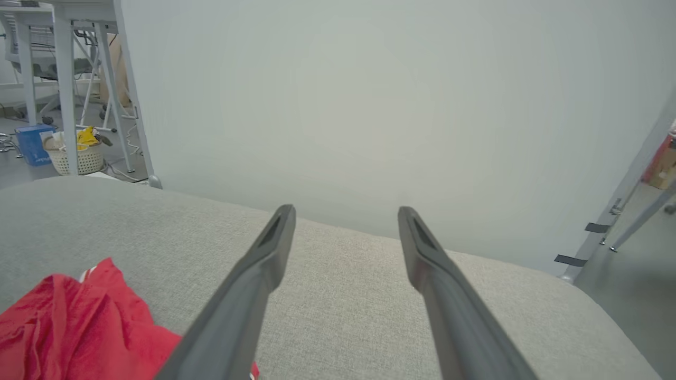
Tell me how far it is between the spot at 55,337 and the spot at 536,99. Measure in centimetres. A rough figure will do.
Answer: approx 70 cm
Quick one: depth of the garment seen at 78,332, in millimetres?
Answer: Estimated at 189 mm.
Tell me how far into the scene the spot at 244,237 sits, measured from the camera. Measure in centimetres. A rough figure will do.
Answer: Looks like 39 cm.
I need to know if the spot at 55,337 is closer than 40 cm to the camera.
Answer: Yep.
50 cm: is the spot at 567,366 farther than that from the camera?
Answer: Nope.
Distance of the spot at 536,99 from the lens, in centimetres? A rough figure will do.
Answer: Roughly 47 cm.
